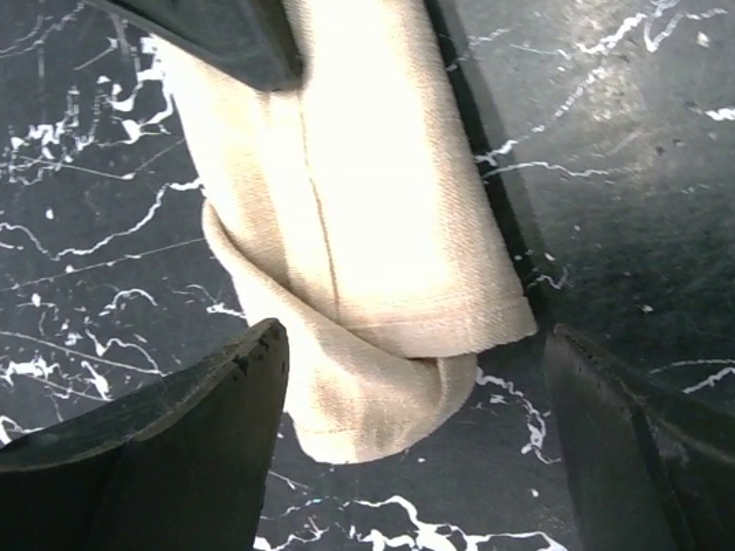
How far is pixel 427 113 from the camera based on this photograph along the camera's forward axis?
0.154 m

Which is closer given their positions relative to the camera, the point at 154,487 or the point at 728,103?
the point at 154,487

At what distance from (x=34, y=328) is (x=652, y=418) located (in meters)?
0.312

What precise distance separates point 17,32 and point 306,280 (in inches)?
7.53

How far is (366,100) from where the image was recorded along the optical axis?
0.536 ft

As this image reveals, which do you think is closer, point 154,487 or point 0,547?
point 0,547

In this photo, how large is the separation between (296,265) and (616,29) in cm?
11.2

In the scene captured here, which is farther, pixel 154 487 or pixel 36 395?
pixel 36 395

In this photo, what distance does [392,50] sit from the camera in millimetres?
156

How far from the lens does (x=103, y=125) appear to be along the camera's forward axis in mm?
252

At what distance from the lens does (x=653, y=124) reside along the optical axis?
0.463 ft

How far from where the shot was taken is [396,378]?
16.3 centimetres

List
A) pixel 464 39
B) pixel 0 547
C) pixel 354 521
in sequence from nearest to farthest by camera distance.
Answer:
pixel 0 547
pixel 464 39
pixel 354 521

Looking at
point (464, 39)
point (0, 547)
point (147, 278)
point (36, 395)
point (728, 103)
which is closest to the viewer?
point (0, 547)

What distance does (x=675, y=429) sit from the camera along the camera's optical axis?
0.077 meters

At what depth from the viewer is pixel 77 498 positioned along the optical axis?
2.50 inches

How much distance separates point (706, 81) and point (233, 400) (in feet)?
0.419

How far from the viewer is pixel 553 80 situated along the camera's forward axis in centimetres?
15.2

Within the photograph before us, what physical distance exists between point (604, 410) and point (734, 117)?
0.082 metres

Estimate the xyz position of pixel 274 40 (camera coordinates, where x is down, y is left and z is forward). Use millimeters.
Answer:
(-66, 26, 168)

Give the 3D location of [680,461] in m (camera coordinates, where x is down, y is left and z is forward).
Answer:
(0.023, -0.039, 0.070)

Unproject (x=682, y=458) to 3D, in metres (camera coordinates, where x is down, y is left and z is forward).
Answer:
(0.023, -0.039, 0.070)

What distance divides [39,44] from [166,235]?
0.103m
